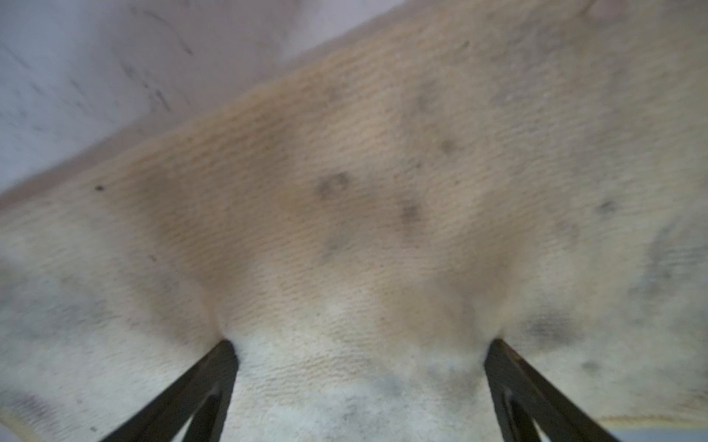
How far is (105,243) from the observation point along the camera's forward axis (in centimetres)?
7.7

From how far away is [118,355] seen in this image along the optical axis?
0.092 metres

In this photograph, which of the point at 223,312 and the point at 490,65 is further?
the point at 223,312

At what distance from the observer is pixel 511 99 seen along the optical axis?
0.068 m

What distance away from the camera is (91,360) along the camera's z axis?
92mm

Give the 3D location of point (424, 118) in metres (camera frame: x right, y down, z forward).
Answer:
(0.019, -0.026, 0.069)

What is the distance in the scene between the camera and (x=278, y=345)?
0.303 feet

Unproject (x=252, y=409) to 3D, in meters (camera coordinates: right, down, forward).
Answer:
(-0.043, 0.074, 0.103)

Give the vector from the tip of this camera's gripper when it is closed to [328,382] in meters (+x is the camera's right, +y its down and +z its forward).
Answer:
(-0.012, 0.011, 0.004)

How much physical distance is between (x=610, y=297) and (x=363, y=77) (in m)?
0.113

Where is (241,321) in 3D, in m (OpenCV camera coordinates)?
(-0.041, 0.034, 0.088)

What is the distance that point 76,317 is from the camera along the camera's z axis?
0.282 feet

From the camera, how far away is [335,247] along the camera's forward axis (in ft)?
0.261

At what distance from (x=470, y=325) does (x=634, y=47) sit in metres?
0.089

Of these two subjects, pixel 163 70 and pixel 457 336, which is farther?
pixel 457 336

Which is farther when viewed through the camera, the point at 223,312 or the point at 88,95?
the point at 223,312

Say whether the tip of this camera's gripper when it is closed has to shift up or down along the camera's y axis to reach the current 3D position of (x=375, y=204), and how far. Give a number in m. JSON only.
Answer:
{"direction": "up", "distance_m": 0.054}

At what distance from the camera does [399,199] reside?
0.075 m

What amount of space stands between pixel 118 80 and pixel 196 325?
0.243 feet

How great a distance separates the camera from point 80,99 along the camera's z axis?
67 millimetres

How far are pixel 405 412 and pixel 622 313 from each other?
92 mm

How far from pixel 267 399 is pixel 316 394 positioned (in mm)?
20

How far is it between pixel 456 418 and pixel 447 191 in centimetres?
9.8

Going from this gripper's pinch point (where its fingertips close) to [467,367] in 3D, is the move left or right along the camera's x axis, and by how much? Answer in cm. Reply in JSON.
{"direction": "right", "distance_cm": 4.4}

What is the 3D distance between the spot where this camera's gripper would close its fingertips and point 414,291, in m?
0.034
